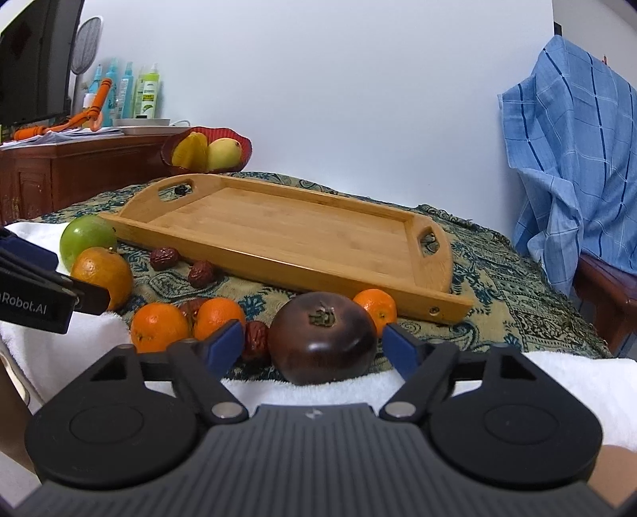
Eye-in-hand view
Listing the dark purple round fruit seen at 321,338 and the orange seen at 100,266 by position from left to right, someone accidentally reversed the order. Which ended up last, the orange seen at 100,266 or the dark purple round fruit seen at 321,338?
the orange

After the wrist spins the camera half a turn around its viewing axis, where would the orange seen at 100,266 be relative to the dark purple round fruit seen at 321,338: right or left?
right

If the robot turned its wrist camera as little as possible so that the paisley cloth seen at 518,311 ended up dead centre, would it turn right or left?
right

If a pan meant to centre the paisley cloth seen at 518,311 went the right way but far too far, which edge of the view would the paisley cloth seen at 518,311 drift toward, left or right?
left

